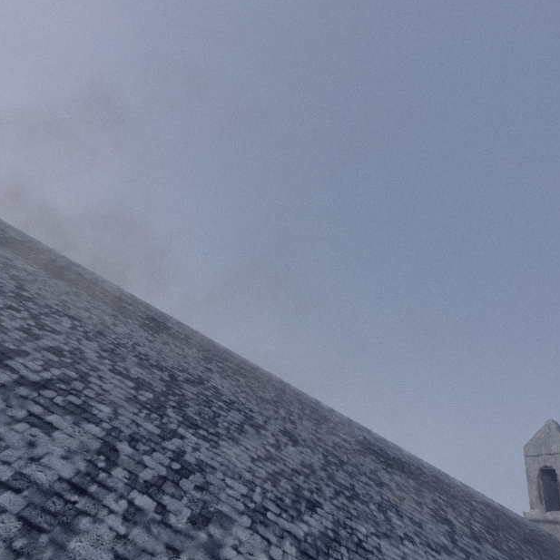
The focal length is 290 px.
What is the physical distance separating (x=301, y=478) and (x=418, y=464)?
5.58 metres

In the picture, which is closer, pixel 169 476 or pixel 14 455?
pixel 14 455

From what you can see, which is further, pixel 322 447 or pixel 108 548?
pixel 322 447

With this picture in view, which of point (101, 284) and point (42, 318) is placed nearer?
point (42, 318)

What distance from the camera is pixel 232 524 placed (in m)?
4.08

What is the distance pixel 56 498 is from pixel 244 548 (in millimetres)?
2381

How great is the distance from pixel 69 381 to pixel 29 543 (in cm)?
261

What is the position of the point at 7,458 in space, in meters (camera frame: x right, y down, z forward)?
(-3.18, 2.09, 3.42)

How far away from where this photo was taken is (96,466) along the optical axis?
387 cm

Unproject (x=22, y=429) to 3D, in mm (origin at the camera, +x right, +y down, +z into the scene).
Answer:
(-3352, 1956, 3813)

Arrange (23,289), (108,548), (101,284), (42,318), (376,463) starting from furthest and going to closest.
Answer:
(101,284) → (376,463) → (23,289) → (42,318) → (108,548)

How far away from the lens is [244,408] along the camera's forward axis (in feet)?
23.2

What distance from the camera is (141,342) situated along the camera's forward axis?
7621 mm

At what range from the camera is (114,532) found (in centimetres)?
329

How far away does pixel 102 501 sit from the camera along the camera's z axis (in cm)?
351

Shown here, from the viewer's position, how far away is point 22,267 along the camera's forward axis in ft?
27.2

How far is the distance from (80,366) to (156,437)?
6.95 ft

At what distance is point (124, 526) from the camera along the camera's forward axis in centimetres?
338

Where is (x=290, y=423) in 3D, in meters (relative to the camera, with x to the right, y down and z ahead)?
(0.29, 3.74, 7.56)

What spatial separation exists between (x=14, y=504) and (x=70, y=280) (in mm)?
7440

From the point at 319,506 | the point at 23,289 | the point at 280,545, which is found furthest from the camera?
the point at 23,289

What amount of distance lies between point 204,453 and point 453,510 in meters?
6.98

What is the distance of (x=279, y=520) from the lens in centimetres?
451
